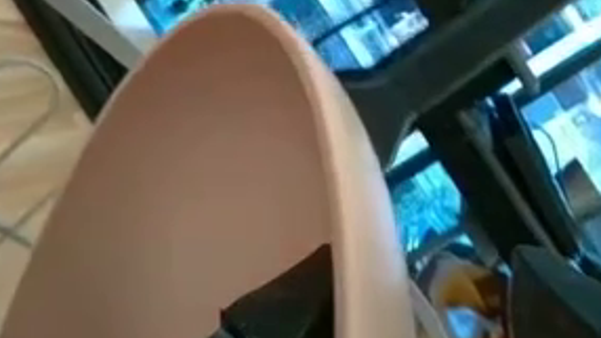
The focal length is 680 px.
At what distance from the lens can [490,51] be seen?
44.7 cm

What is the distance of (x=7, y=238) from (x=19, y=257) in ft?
0.04

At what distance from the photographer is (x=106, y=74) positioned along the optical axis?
0.55 metres

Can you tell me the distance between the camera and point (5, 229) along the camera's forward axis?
395mm

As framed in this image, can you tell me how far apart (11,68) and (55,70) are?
0.05 metres

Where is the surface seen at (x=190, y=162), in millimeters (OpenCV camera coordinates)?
(-25, -2, 161)

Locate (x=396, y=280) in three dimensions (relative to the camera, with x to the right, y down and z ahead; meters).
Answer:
(0.013, 0.015, 0.089)

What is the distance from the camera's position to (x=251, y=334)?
7.3 cm

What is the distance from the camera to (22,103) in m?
0.47

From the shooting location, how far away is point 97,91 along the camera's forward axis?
1.761ft

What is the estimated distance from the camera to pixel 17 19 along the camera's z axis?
523mm

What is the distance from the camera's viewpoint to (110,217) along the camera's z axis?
174mm

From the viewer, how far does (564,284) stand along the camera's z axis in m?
0.08

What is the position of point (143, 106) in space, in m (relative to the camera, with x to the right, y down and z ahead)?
(-0.037, -0.015, 0.166)
